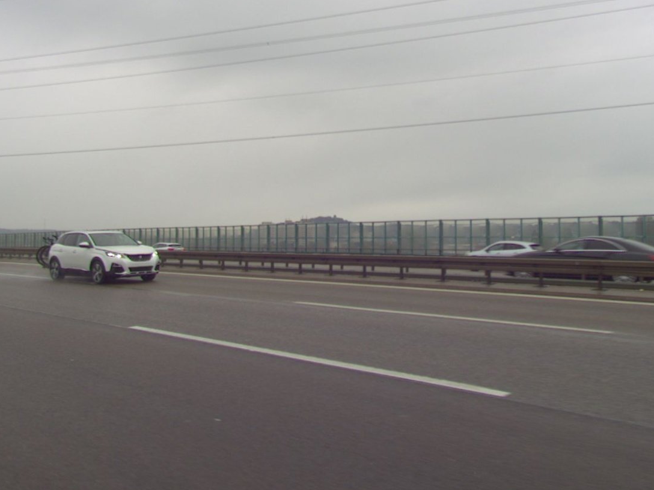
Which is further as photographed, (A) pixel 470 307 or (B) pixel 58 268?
(B) pixel 58 268

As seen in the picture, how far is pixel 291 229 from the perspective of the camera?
48.3 metres

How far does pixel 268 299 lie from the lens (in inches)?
486

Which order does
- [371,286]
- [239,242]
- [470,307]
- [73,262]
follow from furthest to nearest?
1. [239,242]
2. [73,262]
3. [371,286]
4. [470,307]

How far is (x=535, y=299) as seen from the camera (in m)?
11.6

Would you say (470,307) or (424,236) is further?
(424,236)

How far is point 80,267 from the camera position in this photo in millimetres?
19039

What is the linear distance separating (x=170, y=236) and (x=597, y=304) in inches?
2103

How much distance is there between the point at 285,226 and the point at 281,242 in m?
1.35

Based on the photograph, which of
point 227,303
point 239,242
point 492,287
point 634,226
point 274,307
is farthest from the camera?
point 239,242

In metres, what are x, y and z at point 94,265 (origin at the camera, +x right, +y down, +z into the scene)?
(-7.43, 0.62, 19.28)

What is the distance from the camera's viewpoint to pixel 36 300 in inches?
536

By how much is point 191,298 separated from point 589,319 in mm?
7952

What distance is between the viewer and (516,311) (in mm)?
9951

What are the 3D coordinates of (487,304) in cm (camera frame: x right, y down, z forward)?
(295, 107, 1102)

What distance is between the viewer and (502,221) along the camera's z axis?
118 ft

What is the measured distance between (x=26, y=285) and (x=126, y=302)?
7.09 metres

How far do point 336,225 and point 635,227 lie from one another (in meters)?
20.5

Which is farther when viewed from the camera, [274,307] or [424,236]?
[424,236]

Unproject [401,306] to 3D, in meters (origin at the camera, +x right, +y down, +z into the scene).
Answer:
(1.37, 1.09, 10.94)

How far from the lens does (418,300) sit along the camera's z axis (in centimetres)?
1183

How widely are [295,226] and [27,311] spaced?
36782mm

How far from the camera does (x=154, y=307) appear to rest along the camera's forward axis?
11452 mm
